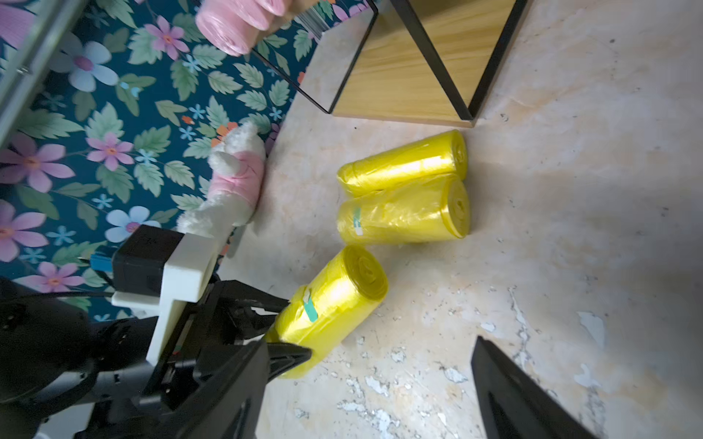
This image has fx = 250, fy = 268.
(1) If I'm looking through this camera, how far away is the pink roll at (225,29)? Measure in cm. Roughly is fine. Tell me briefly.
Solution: Its depth is about 25cm.
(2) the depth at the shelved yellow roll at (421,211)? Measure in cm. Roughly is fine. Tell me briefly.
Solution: 21cm, roughly.
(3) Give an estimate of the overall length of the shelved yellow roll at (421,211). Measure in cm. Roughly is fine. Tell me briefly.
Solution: Best guess, 14cm.
